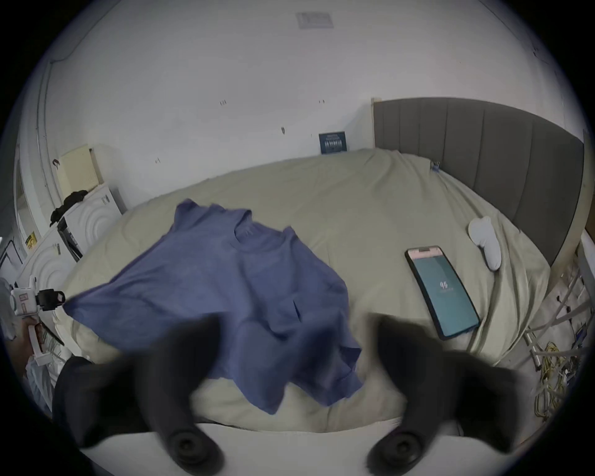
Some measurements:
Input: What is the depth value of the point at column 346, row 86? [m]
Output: 0.817 metres
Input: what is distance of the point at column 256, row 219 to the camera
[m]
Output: 0.427 metres
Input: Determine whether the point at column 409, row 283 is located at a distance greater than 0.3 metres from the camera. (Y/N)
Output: N
